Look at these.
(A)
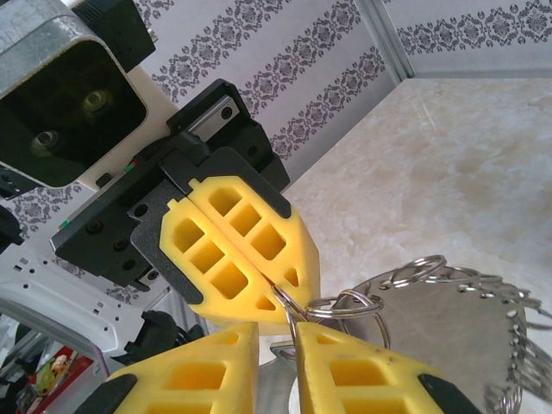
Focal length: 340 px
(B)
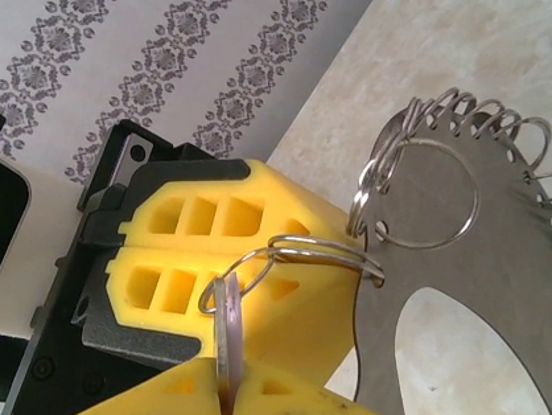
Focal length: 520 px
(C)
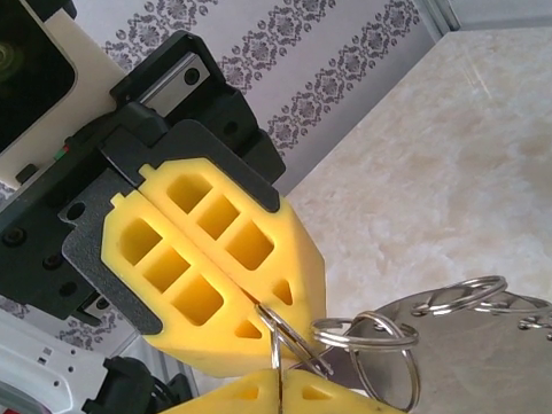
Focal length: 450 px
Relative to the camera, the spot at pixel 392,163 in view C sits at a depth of 66.1 centimetres.
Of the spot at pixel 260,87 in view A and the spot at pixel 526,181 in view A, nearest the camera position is the spot at pixel 526,181 in view A.
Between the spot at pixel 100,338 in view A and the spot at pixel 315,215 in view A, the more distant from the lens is the spot at pixel 315,215 in view A.
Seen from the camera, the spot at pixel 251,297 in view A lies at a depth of 11.5 centimetres.
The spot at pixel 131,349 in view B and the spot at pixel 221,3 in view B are 70.3 centimetres apart.
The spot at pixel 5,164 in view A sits 9.4 centimetres from the camera.
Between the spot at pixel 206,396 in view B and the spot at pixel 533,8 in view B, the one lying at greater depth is the spot at pixel 533,8 in view B.
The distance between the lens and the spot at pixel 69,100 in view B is 68.6 centimetres.
